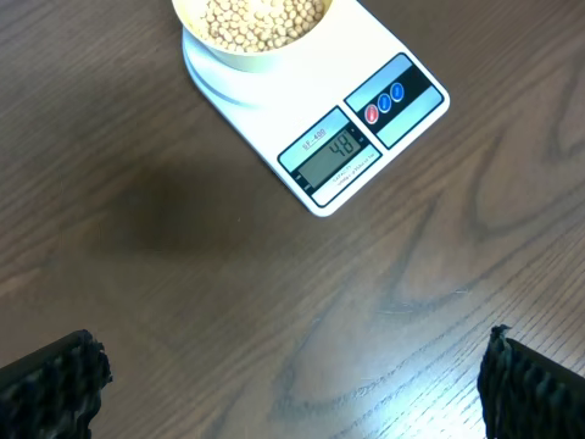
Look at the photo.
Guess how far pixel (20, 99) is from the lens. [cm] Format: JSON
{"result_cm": 35.5}
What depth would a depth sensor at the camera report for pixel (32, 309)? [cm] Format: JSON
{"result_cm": 31.8}
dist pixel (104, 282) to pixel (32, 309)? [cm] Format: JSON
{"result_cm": 6.1}
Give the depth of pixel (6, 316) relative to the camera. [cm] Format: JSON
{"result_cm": 31.7}
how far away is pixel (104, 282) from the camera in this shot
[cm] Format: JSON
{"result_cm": 32.0}
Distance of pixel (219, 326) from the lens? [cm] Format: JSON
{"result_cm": 31.1}
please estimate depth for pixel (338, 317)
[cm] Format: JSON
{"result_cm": 31.0}
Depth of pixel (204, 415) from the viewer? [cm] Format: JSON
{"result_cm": 29.9}
